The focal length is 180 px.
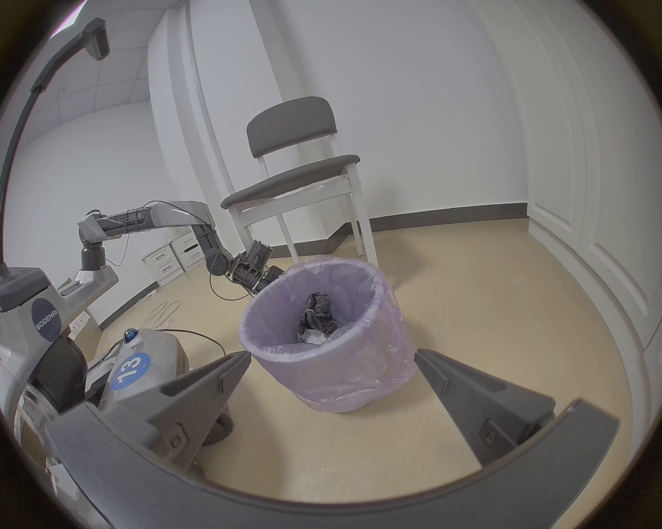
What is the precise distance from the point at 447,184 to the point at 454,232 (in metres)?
0.274

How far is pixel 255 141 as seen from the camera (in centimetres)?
65.4

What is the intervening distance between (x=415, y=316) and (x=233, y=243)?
137.8cm

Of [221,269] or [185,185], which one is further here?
[185,185]

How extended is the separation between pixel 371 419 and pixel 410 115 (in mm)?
1224

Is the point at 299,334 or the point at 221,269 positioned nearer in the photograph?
the point at 299,334

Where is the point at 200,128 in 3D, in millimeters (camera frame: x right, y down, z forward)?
(-958, -1002, 933)

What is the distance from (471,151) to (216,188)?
1697 millimetres

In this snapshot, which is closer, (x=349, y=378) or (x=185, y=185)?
(x=349, y=378)

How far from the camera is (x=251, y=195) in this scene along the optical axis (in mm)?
404

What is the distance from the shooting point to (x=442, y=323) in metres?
0.408

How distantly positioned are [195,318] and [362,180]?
125.4cm

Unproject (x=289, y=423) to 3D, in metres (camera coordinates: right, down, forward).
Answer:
(-0.088, 0.335, 0.294)

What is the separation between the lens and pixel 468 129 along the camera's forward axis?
635mm

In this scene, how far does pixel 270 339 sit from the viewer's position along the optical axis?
0.970 feet

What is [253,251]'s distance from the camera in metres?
0.432

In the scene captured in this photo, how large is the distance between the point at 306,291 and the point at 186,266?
2.511m

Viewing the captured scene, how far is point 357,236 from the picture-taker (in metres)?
0.869

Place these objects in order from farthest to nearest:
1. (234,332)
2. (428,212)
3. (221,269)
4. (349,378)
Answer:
(428,212) > (234,332) > (221,269) > (349,378)

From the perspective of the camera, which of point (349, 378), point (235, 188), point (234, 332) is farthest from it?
point (235, 188)

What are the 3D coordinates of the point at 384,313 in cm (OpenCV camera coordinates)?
(6.3, 5.8, 20.1)

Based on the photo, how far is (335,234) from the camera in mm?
1085

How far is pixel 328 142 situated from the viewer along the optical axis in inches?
37.19
